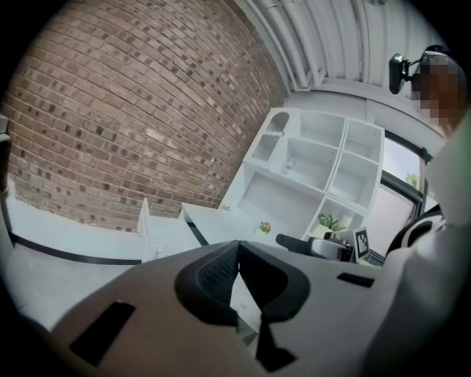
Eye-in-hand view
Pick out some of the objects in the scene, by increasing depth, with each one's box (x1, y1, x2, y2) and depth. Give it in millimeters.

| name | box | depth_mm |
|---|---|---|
| small potted plant | [313, 214, 346, 239] | 585 |
| small potted plant | [258, 222, 271, 234] | 874 |
| white shelf unit | [221, 108, 384, 242] | 896 |

